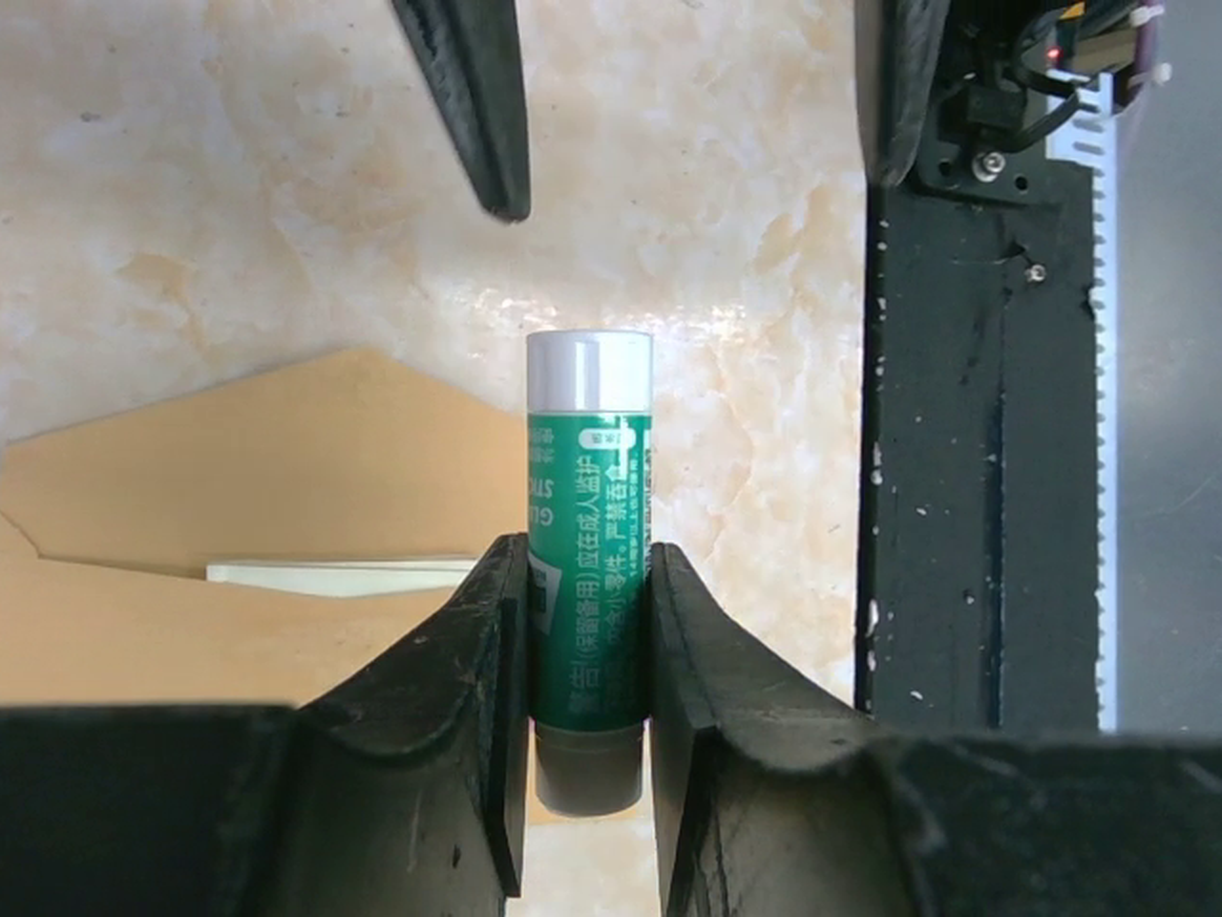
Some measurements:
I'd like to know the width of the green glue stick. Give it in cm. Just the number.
1.7

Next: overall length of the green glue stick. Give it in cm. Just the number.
7.3

